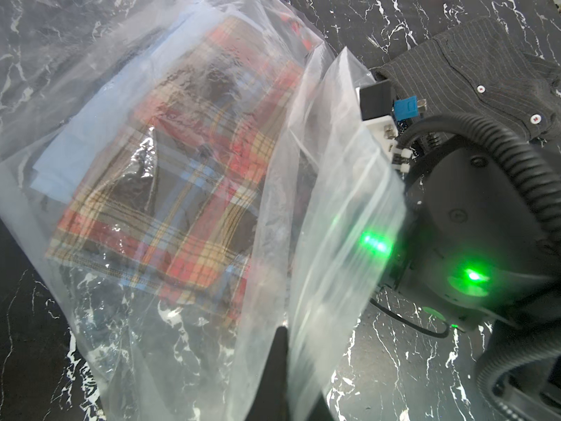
What's the depth of the limp shirt at (178,182) in this frame? Give it in inches.
=> About 11 inches.
Can you tell me which is farther away, pixel (209,130) or pixel (382,64)?
=> My answer is pixel (382,64).
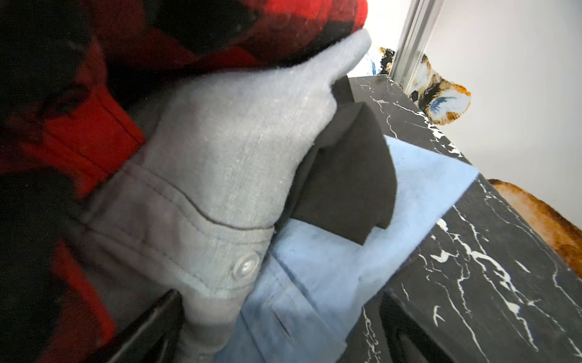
What's the depth of pixel (507,157) in this frame? Give it in inches.
=> About 10 inches.
Can you tell me which is farther away, pixel (426,293) or pixel (521,203)?
=> My answer is pixel (521,203).
